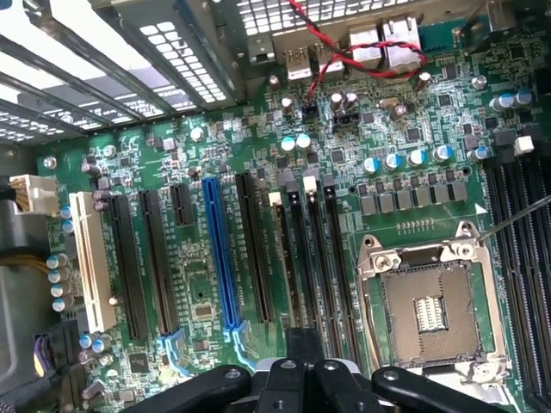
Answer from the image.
width (the bare CPU socket @ column 426, row 300): 0.049m
the bare CPU socket @ column 426, row 300 camera depth: 0.199m
